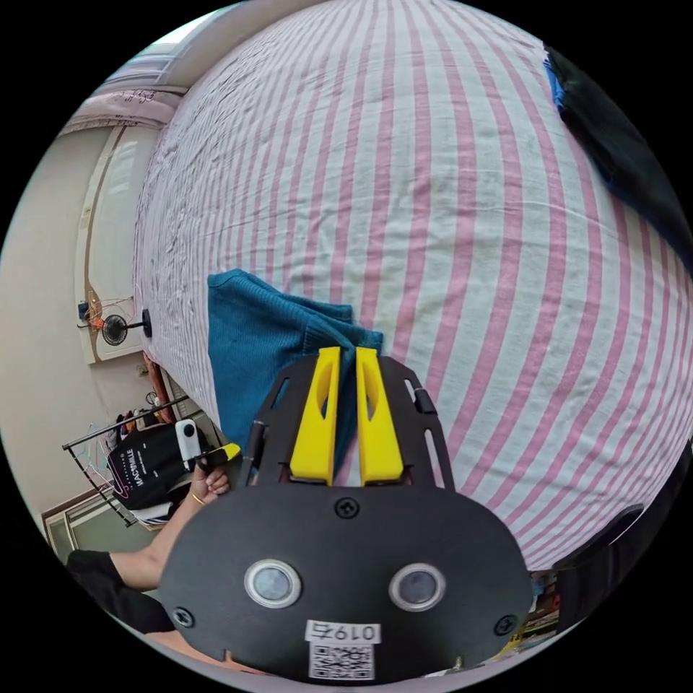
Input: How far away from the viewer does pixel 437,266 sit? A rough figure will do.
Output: 128 mm
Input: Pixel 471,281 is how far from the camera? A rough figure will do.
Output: 119 mm
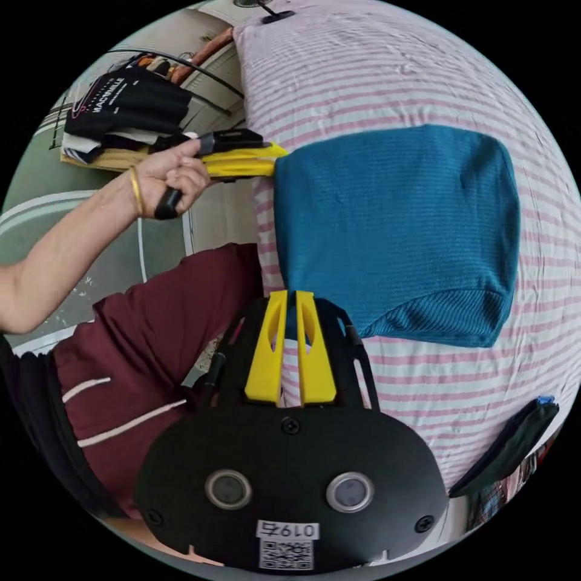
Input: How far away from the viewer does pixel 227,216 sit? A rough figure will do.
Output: 1027 mm
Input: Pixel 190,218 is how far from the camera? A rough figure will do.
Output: 1182 mm
